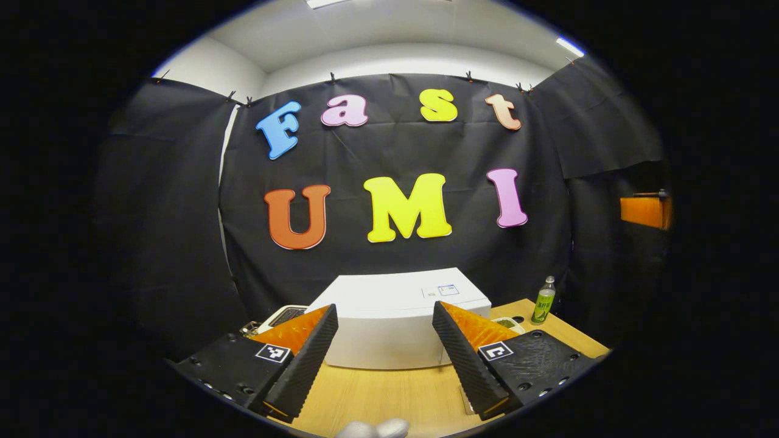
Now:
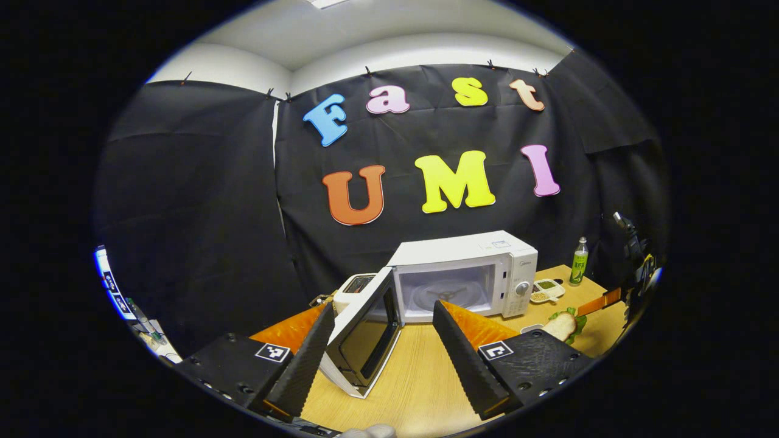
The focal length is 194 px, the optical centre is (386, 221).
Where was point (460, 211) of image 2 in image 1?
[410, 241]
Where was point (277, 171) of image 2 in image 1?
[222, 183]
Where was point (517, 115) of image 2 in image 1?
[488, 134]
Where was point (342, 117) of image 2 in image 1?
[294, 127]
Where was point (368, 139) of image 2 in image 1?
[317, 154]
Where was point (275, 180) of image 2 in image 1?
[219, 192]
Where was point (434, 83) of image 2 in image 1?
[400, 94]
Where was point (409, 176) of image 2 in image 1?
[356, 200]
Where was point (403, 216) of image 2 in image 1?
[346, 244]
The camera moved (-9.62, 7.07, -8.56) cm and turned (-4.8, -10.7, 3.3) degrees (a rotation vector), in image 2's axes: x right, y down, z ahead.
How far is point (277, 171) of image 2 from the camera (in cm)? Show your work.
In image 1: (222, 183)
Lens distortion: too large to triangulate
Depth by eye ~ 93.3 cm
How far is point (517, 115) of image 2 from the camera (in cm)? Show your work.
In image 1: (488, 134)
Lens distortion: too large to triangulate
Depth by eye ~ 72.5 cm
